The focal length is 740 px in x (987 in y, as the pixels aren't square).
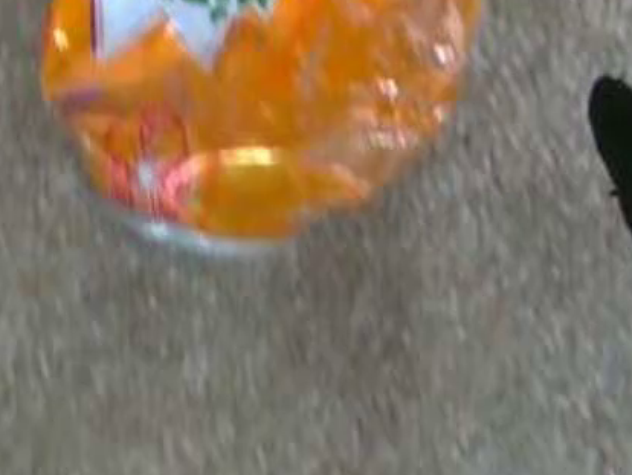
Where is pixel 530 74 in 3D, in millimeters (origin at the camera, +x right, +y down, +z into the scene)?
(47, -27, 168)

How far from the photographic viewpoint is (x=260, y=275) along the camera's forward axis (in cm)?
16.7

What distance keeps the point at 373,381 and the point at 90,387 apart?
0.06 metres

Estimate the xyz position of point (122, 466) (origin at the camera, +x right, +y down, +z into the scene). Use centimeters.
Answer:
(-4.4, 3.8, 16.9)

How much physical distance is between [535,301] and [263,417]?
0.207ft

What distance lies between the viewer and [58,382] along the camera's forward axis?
0.17 metres

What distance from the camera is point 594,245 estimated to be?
0.562 ft

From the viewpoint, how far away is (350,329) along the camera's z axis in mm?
170

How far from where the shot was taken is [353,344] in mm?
170

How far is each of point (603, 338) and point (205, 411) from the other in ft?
0.29

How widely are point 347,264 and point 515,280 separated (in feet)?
0.12

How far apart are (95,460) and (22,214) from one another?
0.04 m

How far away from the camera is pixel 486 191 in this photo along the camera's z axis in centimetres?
16.9

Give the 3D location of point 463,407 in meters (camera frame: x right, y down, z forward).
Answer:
(0.032, 0.028, 0.172)

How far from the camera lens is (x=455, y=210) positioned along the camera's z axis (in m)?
0.17

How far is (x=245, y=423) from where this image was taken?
17.0 cm

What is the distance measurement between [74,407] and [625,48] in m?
0.14

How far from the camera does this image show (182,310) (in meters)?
0.17
